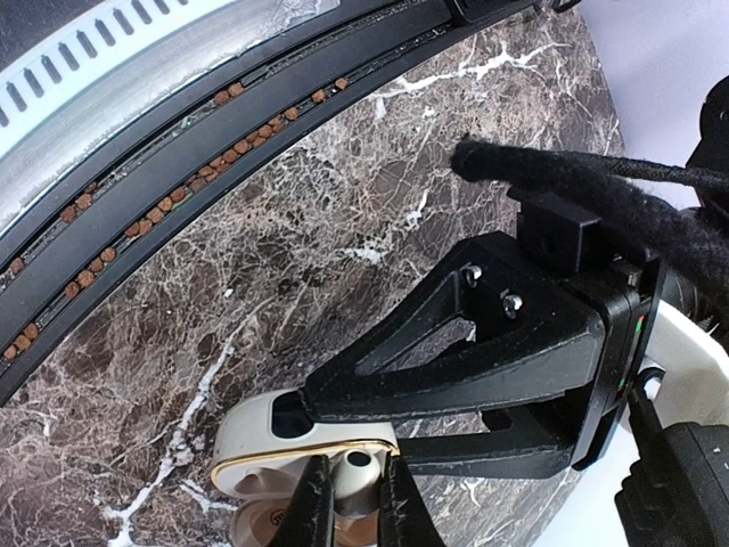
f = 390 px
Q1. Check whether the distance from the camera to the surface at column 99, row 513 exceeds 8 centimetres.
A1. yes

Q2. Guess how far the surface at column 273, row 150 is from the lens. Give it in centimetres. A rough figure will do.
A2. 20 centimetres

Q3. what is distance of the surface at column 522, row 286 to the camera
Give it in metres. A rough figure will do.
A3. 0.10 metres

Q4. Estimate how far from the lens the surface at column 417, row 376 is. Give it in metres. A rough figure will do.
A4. 0.10 metres

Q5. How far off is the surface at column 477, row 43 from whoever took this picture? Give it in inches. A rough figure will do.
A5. 11 inches

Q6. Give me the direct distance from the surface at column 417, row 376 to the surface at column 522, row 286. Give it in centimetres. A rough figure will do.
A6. 4 centimetres

